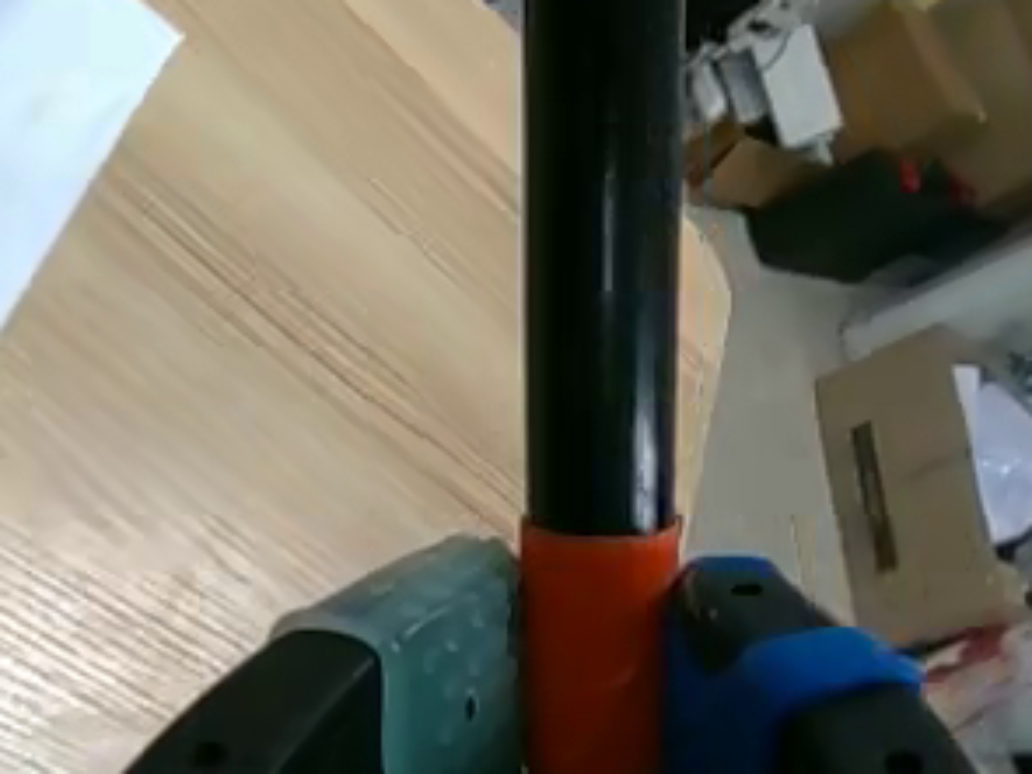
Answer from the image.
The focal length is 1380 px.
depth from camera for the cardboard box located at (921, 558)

2038 mm.

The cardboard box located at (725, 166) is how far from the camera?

2026 mm.

